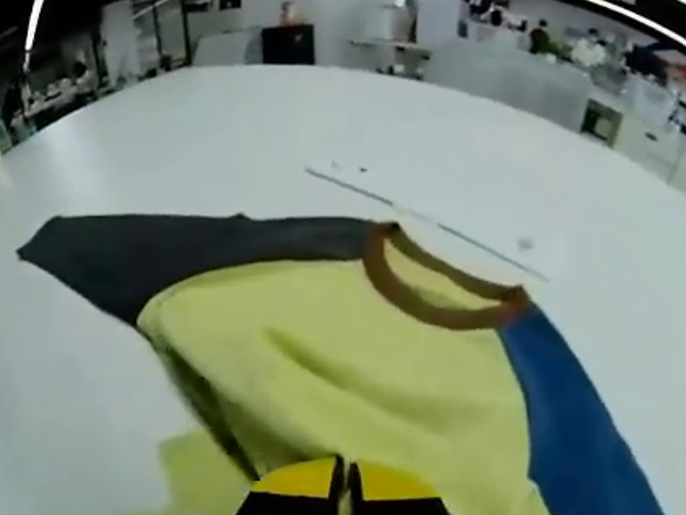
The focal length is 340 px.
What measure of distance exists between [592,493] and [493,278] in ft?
0.584

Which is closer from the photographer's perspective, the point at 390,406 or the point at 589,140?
the point at 390,406

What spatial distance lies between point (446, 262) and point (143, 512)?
26.9 cm

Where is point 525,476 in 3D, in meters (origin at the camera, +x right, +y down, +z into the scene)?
(0.096, 0.109, 0.133)

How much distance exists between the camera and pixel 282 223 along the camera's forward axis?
30.7 cm

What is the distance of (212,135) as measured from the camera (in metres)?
0.513

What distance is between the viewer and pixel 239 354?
186 millimetres

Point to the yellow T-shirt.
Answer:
(337,371)

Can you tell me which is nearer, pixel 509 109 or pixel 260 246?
pixel 260 246

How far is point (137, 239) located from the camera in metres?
0.299

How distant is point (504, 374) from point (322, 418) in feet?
0.371

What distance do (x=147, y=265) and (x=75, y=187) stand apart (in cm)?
34.4

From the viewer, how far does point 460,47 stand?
81.3cm

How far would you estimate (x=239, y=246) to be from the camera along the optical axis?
0.275 m

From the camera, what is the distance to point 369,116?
1.782 ft

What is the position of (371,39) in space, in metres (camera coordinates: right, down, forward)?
(0.217, -1.656, 2.235)

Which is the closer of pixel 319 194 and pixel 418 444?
pixel 418 444

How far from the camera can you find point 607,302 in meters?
0.237
